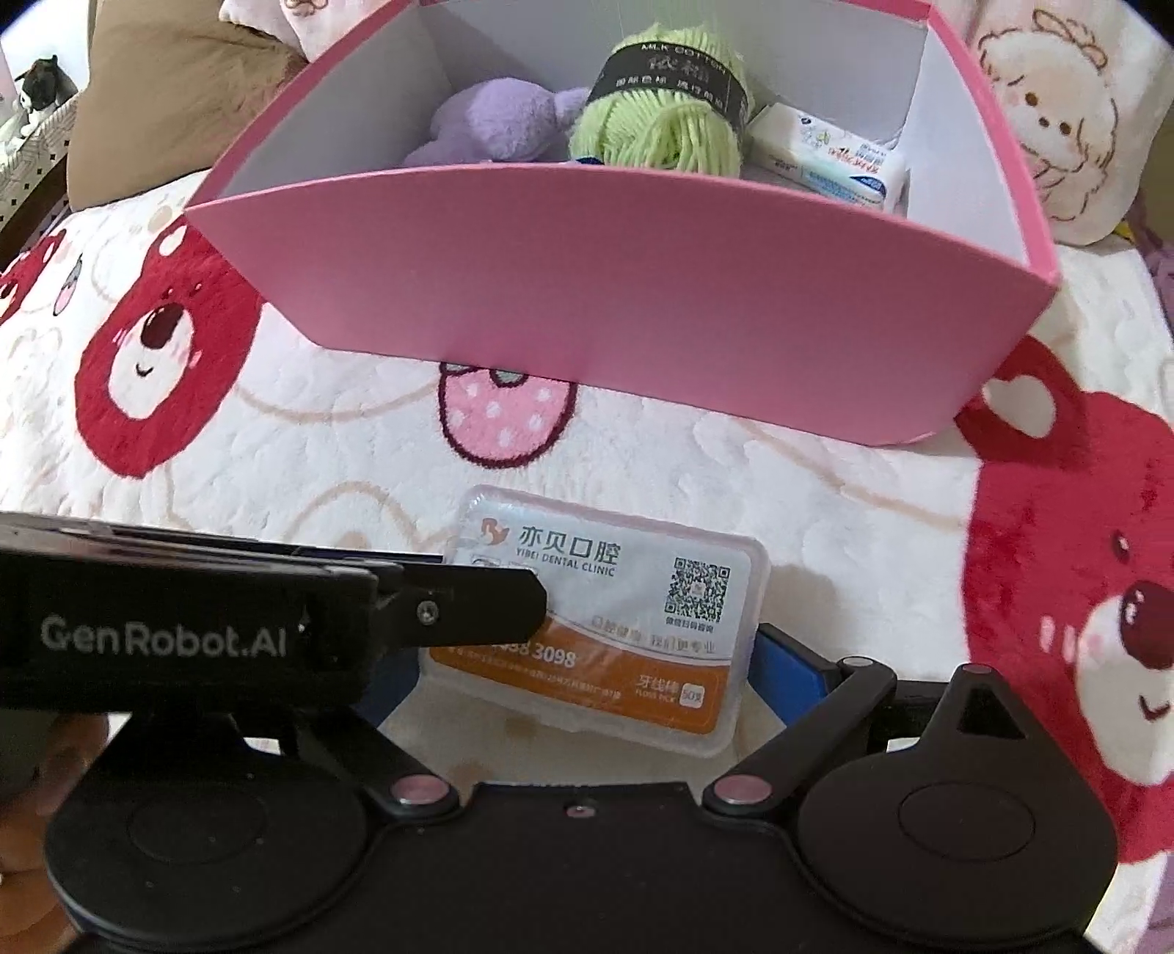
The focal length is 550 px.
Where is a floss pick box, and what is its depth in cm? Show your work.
Pixel: (599, 621)
Endpoints: (572, 731), (616, 512)
Size in pixels = sqrt((616 - 572)**2 + (731 - 512)**2) = 223 px
Physical size ~ 5.4 cm
Distance from the camera = focal length * physical size / size in pixels = 550 * 5.4 / 223 = 13.3 cm
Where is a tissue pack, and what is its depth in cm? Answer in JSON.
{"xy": [830, 158], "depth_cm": 20.2}
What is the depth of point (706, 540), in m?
0.12
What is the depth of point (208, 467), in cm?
22.3
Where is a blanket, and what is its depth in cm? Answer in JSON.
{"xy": [331, 456], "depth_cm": 21.4}
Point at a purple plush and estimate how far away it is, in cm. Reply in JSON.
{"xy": [500, 122], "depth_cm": 22.1}
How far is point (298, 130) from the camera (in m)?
0.18
